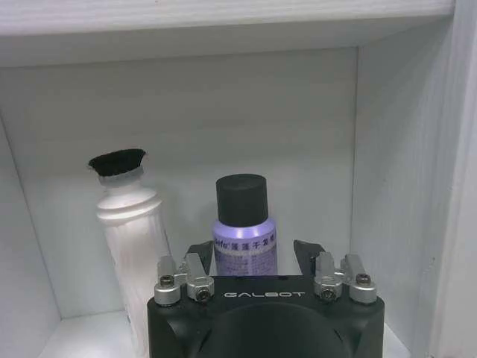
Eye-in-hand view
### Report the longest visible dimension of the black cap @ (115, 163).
roughly 2.8 cm

